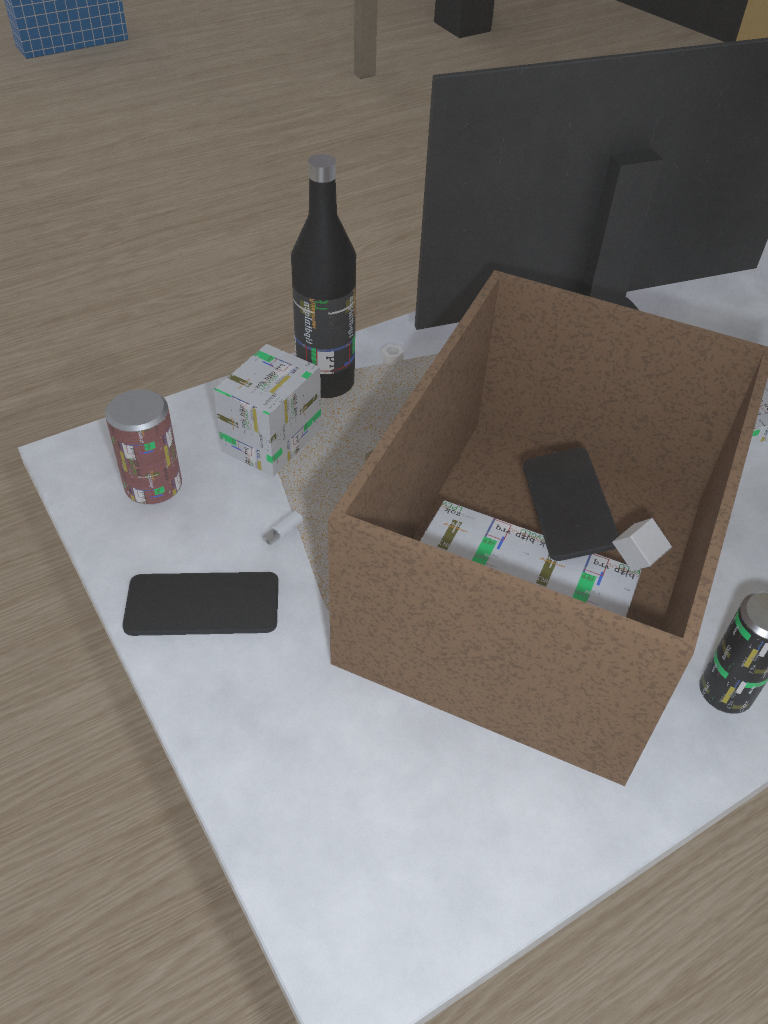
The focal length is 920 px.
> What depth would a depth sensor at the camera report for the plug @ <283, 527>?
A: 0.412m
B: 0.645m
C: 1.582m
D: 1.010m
D
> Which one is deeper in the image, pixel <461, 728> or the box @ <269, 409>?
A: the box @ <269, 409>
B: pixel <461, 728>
A
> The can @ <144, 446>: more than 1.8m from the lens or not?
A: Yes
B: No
B
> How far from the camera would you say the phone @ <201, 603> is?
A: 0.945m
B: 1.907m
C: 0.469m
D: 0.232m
A
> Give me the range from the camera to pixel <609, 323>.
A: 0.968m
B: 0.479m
A
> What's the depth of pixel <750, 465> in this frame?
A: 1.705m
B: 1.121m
B
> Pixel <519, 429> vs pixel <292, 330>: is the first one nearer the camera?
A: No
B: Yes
B
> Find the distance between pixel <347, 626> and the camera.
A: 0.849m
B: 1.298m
A
